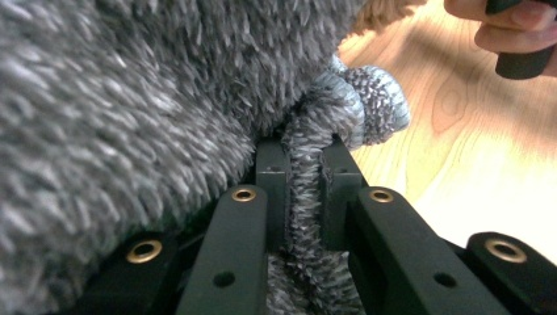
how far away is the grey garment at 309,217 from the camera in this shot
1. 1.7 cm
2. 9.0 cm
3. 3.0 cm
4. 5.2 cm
2
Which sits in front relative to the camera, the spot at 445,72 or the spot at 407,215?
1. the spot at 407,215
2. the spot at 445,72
1
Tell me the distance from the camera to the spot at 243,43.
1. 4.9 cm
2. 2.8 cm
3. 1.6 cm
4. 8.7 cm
4
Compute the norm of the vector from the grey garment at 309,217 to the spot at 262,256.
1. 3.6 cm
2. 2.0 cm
1
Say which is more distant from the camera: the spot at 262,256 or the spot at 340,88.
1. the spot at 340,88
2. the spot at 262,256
1
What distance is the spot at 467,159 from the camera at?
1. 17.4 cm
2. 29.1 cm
1
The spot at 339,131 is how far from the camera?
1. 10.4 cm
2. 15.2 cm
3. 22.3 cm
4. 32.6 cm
1
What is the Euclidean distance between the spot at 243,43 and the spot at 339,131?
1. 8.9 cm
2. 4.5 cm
2
